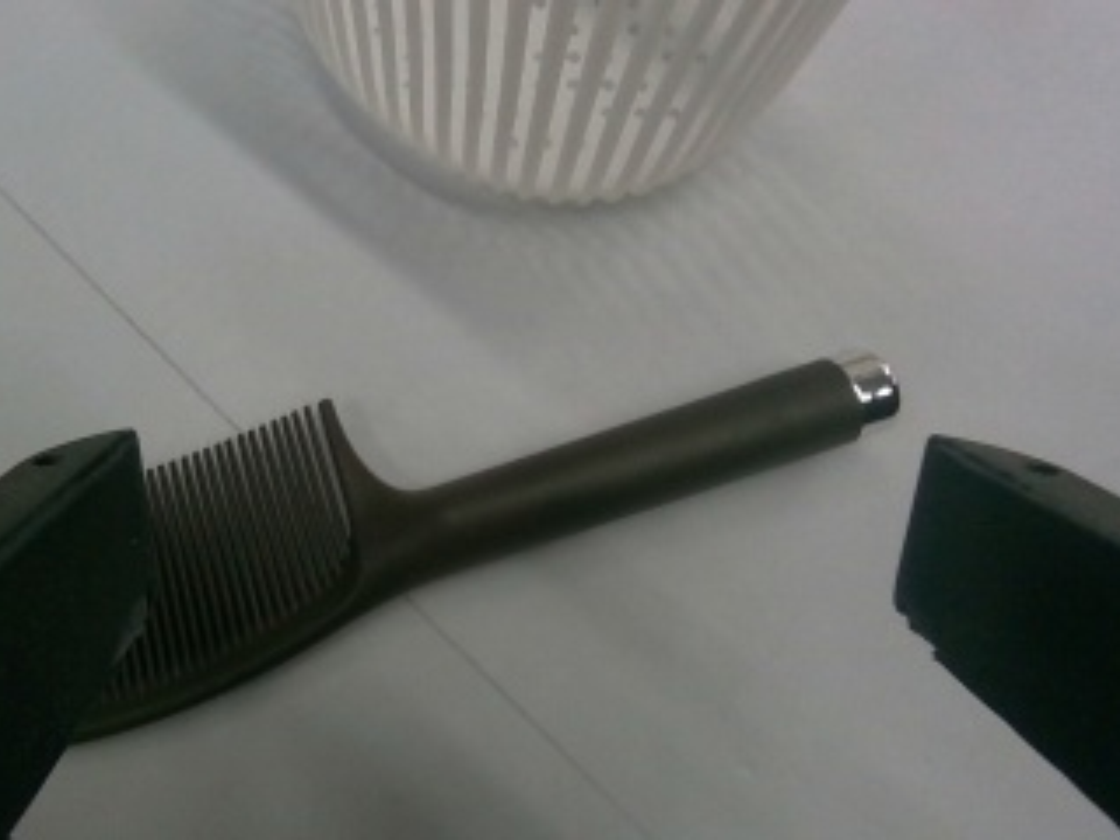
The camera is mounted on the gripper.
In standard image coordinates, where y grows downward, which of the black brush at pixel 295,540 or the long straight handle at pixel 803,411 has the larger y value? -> the black brush
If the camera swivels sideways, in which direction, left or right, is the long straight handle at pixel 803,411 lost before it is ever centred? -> left
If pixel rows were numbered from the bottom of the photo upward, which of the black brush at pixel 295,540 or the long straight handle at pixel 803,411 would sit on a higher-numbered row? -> the long straight handle
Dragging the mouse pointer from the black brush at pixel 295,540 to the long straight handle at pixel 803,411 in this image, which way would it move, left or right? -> right
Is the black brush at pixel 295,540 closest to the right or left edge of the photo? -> left
